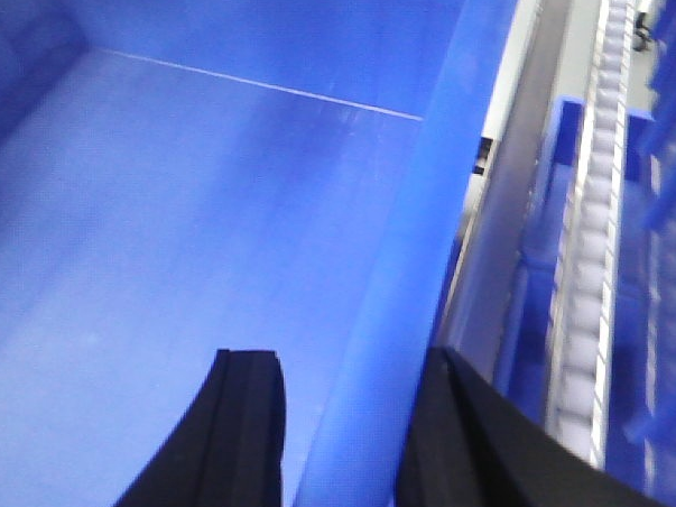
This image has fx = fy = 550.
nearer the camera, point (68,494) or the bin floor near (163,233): point (68,494)
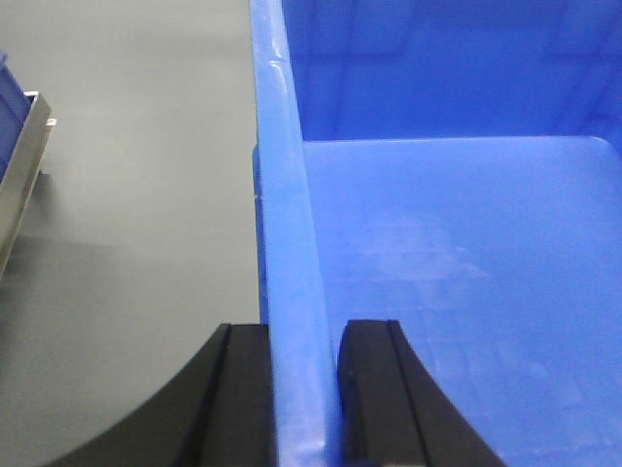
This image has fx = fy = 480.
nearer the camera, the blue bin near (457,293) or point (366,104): the blue bin near (457,293)
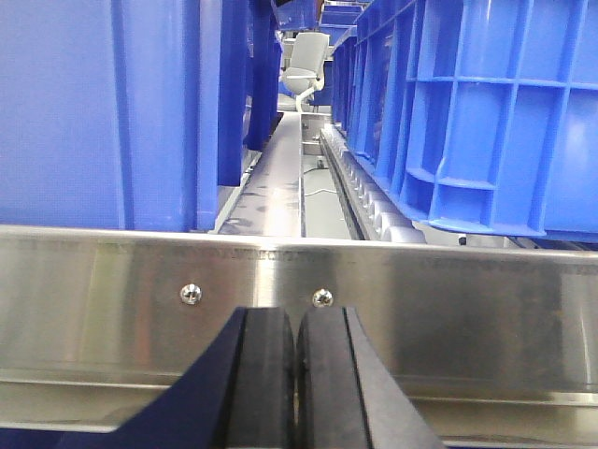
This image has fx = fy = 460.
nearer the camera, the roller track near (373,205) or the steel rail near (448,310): the steel rail
